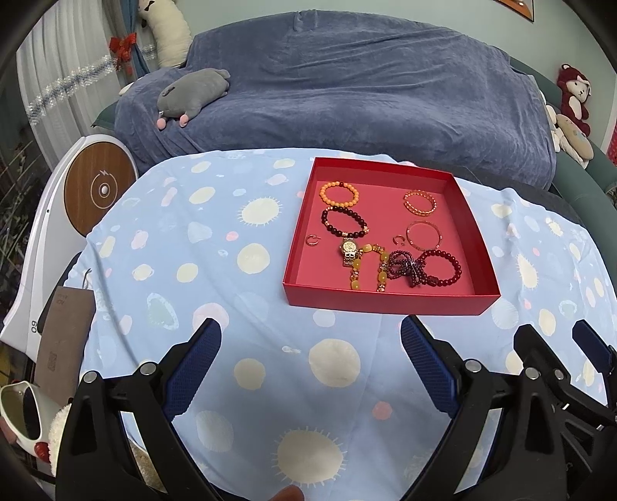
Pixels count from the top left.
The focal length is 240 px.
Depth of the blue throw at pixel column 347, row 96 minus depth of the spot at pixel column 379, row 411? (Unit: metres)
Approx. 0.682 m.
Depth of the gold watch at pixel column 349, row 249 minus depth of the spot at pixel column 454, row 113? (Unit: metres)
Approx. -0.517 m.
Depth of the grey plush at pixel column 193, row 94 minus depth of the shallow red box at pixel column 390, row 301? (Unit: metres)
Approx. 0.603 m.
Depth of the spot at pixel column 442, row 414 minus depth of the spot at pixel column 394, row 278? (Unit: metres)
Approx. -0.107 m.
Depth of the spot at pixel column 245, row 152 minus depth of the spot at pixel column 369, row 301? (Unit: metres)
Approx. 0.270 m.
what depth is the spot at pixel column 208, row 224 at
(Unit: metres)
Approx. 0.354 m.
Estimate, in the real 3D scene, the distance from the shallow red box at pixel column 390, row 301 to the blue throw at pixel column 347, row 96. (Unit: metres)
Approx. 0.967 m.
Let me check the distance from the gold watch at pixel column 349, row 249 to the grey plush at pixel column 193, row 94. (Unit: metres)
Approx. 1.069 m.
